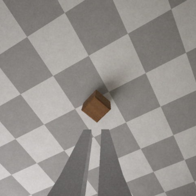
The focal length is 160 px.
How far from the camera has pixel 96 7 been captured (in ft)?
0.626

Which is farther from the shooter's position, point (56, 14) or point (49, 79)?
point (49, 79)

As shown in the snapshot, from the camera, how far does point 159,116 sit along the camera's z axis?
241 millimetres

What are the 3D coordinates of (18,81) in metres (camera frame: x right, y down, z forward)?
(-0.112, -0.023, 0.229)

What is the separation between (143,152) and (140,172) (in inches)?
1.83

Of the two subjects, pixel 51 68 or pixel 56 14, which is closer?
pixel 56 14

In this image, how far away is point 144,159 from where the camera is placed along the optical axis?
0.272 meters

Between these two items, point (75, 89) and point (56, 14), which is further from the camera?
point (75, 89)

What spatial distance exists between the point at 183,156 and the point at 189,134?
4.4 cm

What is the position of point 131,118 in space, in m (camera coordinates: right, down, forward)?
(0.052, 0.032, 0.244)

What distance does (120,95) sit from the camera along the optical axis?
23.1cm

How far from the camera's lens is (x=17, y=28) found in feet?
0.668

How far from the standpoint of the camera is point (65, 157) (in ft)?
0.905

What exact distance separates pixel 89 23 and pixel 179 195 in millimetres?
342

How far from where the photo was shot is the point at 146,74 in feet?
0.716

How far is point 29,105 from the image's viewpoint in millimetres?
242

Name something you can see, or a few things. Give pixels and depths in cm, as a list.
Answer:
- cube (96, 106): 20.8 cm

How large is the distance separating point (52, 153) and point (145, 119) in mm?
165
